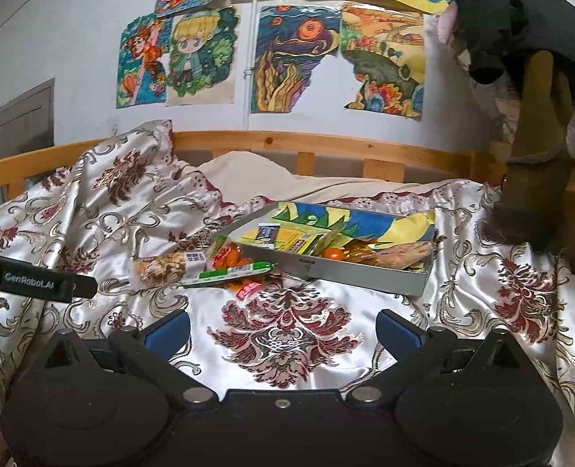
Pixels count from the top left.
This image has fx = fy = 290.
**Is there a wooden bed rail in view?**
yes

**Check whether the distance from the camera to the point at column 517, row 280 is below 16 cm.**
no

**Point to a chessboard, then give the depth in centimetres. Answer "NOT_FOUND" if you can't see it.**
NOT_FOUND

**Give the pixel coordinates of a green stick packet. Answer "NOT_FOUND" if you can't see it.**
column 228, row 273

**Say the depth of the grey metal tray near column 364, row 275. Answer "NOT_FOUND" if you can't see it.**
Around 36.7 cm.

